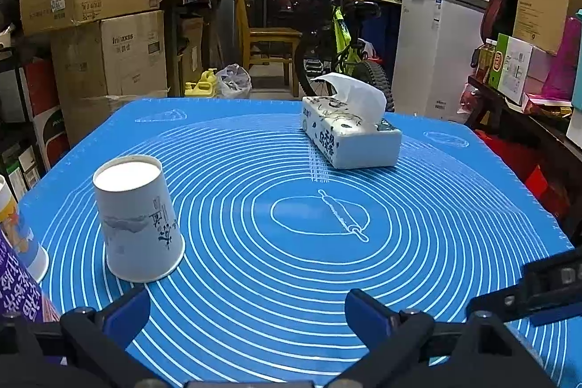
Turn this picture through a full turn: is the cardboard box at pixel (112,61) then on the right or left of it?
left
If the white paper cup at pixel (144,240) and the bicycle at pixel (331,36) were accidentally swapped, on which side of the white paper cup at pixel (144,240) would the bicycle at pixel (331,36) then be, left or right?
left
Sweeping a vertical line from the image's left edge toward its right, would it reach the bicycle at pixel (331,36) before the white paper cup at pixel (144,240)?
no
